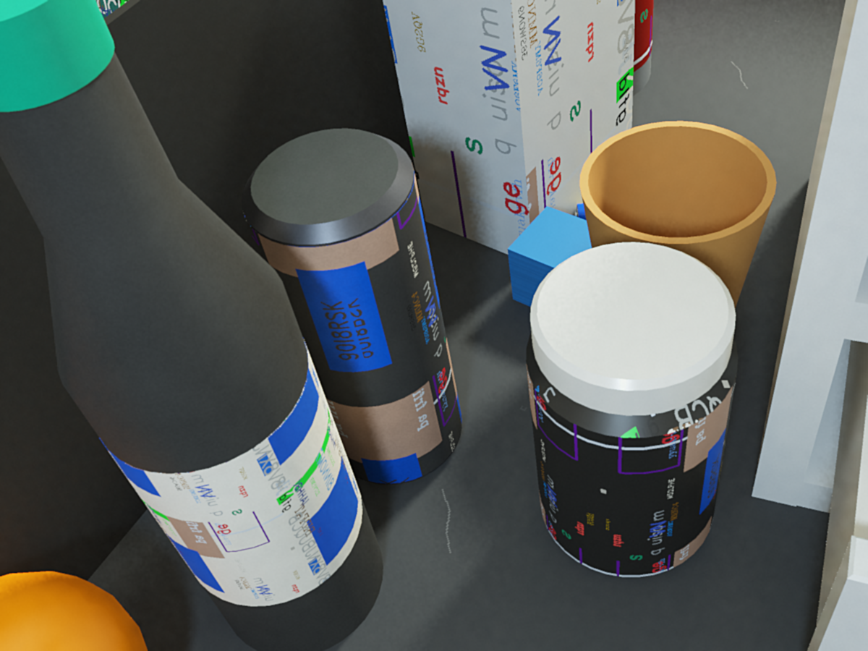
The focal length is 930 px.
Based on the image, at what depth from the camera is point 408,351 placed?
1.003ft

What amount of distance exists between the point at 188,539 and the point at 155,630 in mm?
91

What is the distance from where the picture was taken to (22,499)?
31.0 centimetres

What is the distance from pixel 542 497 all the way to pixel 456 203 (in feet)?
0.542

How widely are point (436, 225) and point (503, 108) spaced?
9.6 cm

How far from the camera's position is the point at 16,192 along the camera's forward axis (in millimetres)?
273

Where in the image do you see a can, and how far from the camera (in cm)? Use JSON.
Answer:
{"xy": [362, 295], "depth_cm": 28.0}

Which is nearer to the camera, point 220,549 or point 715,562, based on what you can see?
point 220,549

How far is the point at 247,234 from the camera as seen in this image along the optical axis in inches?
14.63

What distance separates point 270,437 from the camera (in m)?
0.239

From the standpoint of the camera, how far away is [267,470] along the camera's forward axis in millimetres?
245

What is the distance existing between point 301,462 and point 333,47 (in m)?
0.201

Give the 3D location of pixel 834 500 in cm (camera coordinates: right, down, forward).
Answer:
(13.1, 5.7, 30.5)

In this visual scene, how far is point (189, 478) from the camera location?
23.6cm

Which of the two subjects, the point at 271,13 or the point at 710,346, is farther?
the point at 271,13

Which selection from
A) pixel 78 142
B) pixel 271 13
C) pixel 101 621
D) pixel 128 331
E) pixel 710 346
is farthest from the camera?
pixel 271 13

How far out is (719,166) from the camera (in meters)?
0.353

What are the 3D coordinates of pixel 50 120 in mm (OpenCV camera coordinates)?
(-72, -39, 175)
